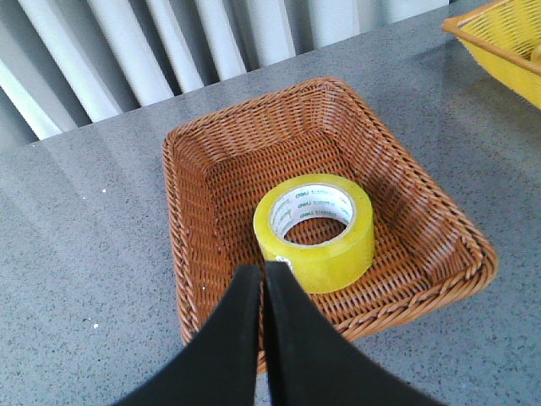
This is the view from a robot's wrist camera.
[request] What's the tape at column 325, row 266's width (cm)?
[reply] About 10 cm.
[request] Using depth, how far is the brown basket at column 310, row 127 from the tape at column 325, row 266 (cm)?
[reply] About 25 cm.
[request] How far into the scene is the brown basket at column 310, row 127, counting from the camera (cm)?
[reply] About 54 cm.
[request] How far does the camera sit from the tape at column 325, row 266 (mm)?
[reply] About 342 mm.
